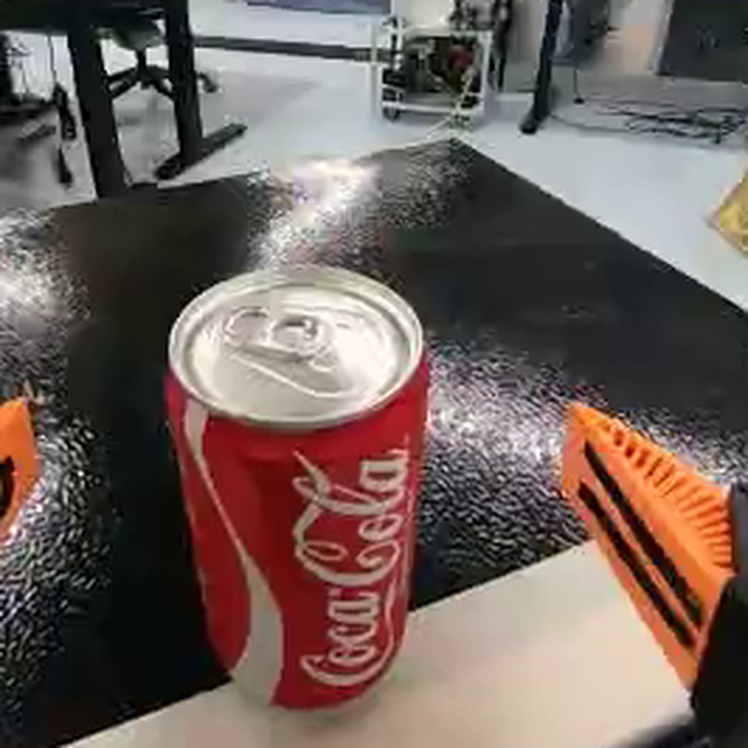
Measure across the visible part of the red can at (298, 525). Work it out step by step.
True size ≈ 11.2 cm
Edges: (298, 268), (298, 710)
Size in the image = 710 - 268 = 442 px
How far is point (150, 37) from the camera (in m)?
3.121
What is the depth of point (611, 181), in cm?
239.9
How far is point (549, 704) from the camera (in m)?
0.175
